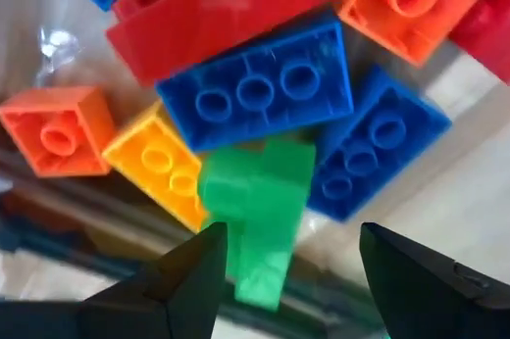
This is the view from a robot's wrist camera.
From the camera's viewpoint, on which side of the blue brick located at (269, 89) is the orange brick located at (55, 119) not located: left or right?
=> right
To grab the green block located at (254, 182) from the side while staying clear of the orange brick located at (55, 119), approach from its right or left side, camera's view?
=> right
